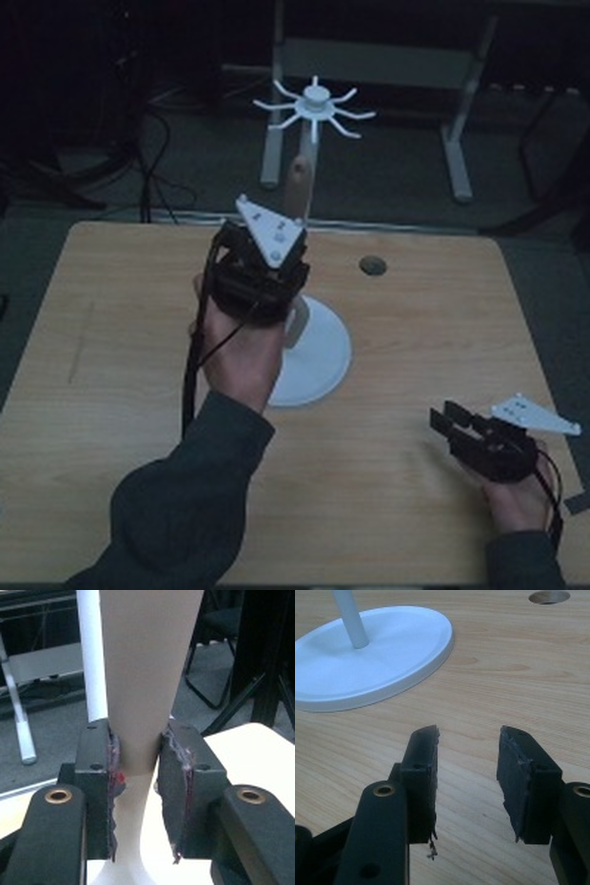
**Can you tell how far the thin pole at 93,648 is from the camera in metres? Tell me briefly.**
The depth is 0.18 meters.

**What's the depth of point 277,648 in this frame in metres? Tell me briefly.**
Close to 1.43 meters.

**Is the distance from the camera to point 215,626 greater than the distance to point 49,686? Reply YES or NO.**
NO

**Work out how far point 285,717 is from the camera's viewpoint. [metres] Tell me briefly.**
1.83 meters, roughly.

